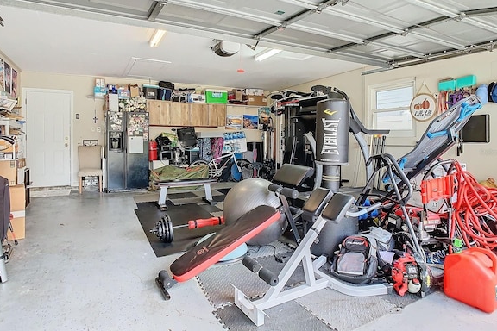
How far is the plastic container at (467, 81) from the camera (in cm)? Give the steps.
Opposite edges: (455, 83), (476, 80)
Real size: about 32.6 cm
Size in the image = sqrt((476 - 455)^2 + (83 - 80)^2) = 21 px
Focal length: about 300 px
Distance from the camera = focal length * real size / size in the image = 300 * 32.6 / 21 = 465.7 cm
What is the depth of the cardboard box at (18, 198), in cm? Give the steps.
Opposite edges: (17, 184), (18, 211)
Real size: about 31.7 cm
Size in the image = sqrt((18 - 17)^2 + (211 - 184)^2) = 27 px
Distance from the camera = focal length * real size / size in the image = 300 * 31.7 / 27 = 352.2 cm
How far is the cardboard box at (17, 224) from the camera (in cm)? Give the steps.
Opposite edges: (17, 210), (20, 239)
Real size: about 35.6 cm
Size in the image = sqrt((20 - 17)^2 + (239 - 210)^2) = 29 px
Distance from the camera = focal length * real size / size in the image = 300 * 35.6 / 29 = 368.3 cm
